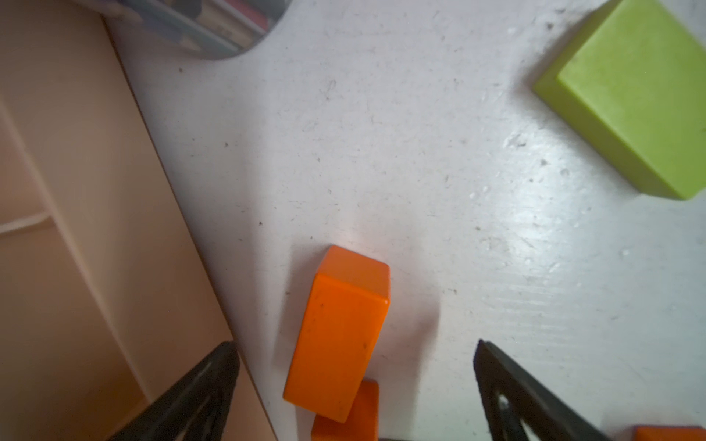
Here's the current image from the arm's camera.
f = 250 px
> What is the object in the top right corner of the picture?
A green block
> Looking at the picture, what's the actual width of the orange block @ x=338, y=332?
1.1 inches.
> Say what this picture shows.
A gripper's view of orange and green blocks on a worn, whitish surface beside a tan box-like object.
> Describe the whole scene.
Several orange blocks and a green block rest on a scuffed, pale surface, with a tan box-like object along the left side. Part of a clear, shiny object shows at the top left. Two dark gripper fingers reach in from the bottom edge.
